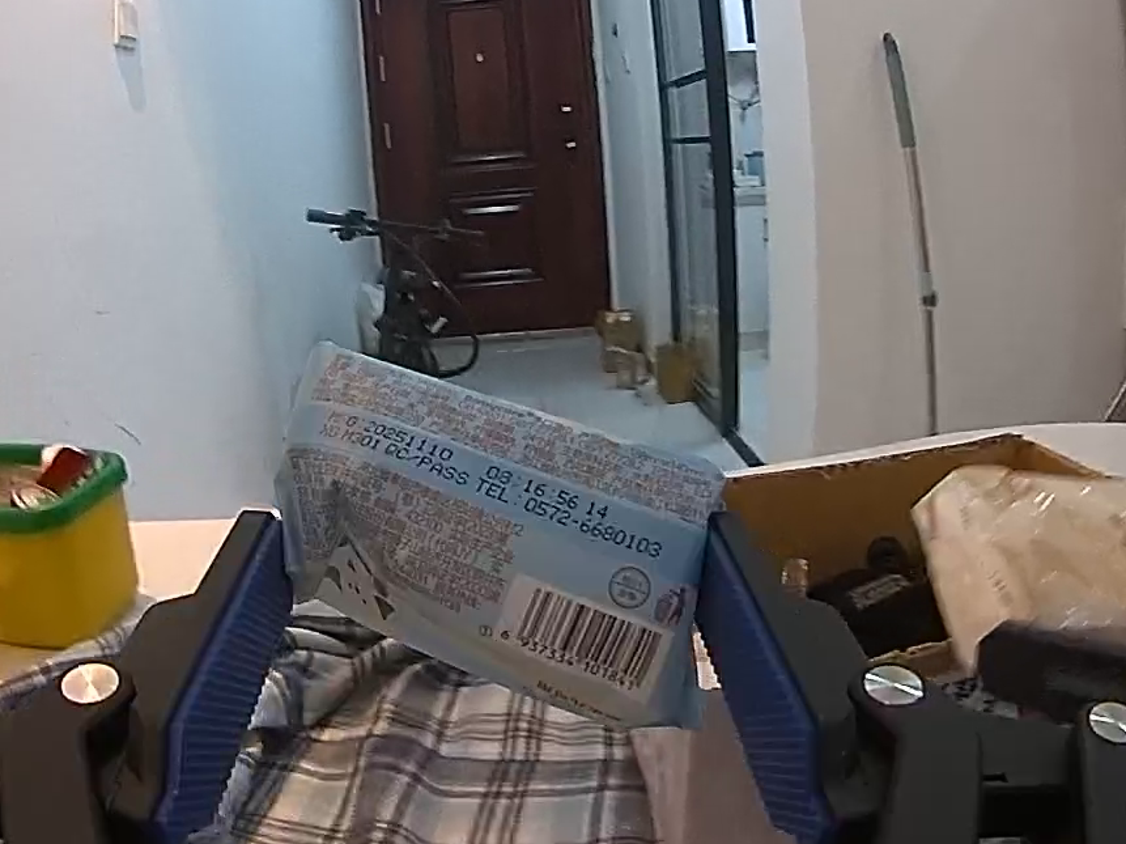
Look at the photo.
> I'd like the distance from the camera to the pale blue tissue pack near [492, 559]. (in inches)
The depth is 4 in.
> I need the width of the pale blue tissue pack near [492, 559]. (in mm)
About 38 mm, judging by the image.
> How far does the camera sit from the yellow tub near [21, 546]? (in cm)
I'd say 35 cm.
